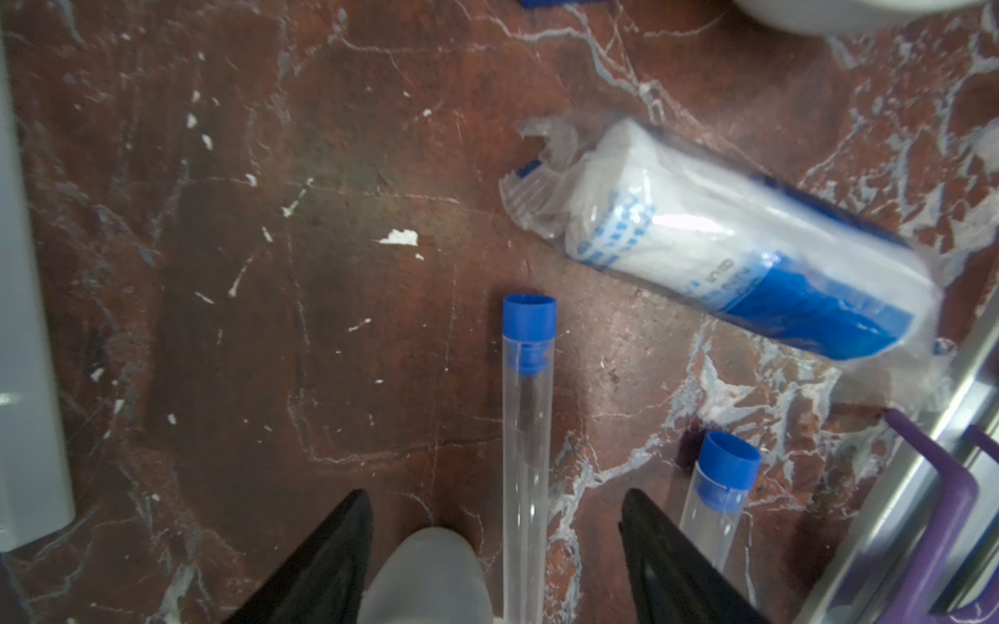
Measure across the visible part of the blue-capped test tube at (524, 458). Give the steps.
Physical span: about 1.6 cm
Edge pixels: (503, 458), (549, 459)
Span in pixels = sqrt((549 - 503)^2 + (459 - 458)^2) = 46 px
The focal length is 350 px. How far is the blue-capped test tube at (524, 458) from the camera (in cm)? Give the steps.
Distance = focal length * physical span / span in pixels = 350 * 1.6 / 46 = 12.2 cm
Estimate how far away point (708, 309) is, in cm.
8.9
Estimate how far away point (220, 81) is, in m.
0.10
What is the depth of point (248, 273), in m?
0.11
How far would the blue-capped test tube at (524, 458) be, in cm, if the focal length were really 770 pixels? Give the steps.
Distance = focal length * physical span / span in pixels = 770 * 1.6 / 46 = 26.8 cm
